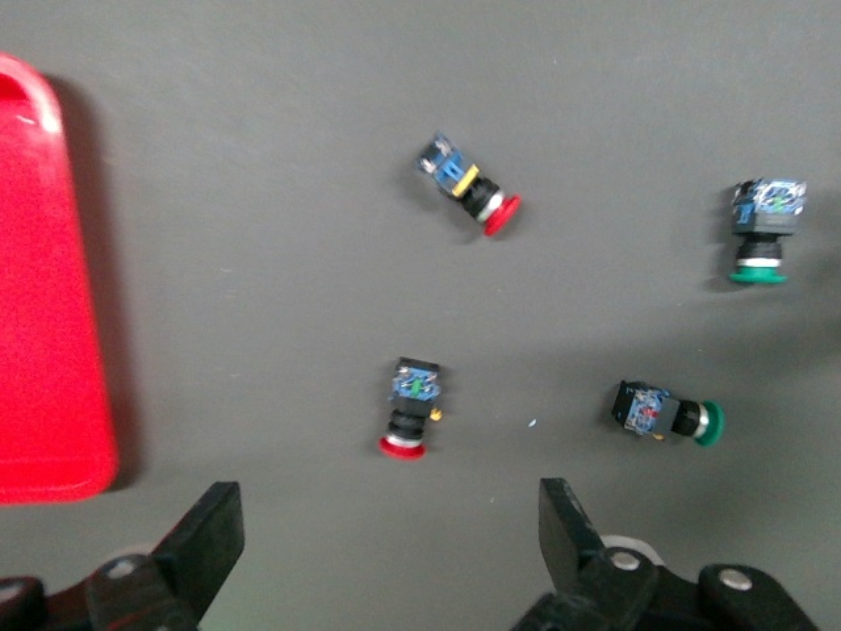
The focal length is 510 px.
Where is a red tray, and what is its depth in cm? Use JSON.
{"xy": [57, 434], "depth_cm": 41.9}
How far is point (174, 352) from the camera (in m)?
0.412
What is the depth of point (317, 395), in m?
0.424
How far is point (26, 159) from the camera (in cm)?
37.5
